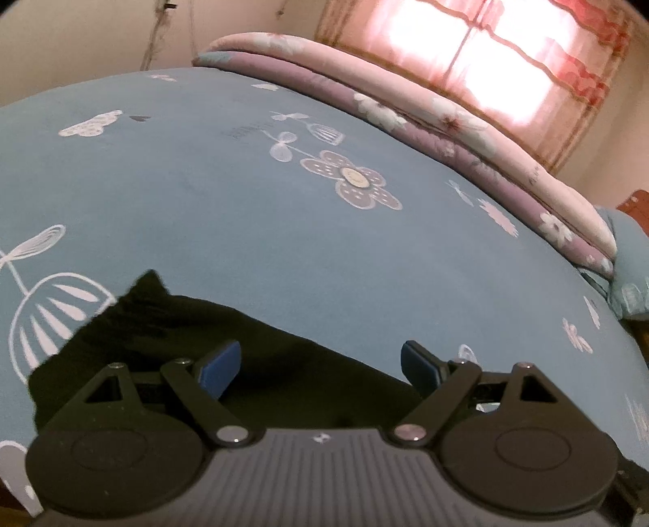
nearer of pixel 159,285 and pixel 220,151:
Pixel 159,285
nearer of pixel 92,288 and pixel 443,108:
Pixel 92,288
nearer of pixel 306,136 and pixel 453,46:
Pixel 306,136
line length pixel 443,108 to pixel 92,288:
97 centimeters
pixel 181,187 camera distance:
30 centimeters
